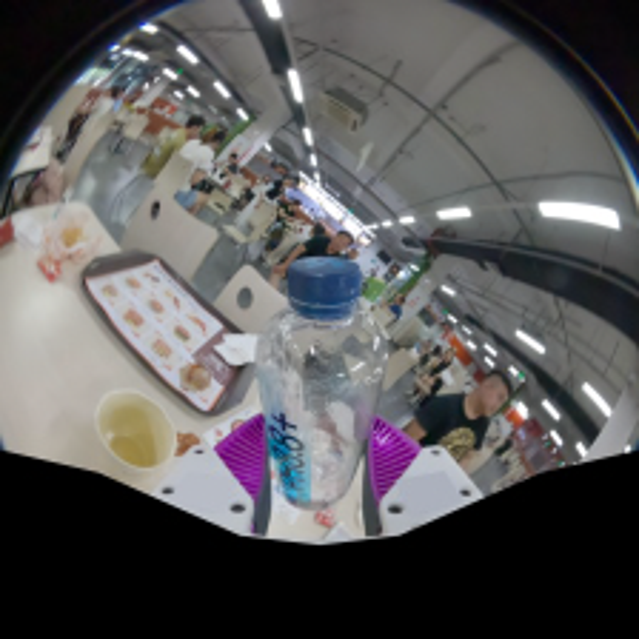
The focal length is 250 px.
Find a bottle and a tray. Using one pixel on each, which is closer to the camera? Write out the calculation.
Bottle: at (320, 360), depth: about 8.4 cm
Tray: at (158, 280), depth: about 50.3 cm
Comparison: 8.4 < 50.3
Closer: bottle
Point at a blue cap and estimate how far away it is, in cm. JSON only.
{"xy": [318, 286], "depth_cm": 8.3}
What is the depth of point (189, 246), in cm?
70.4
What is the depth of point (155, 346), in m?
0.37
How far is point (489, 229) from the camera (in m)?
3.78
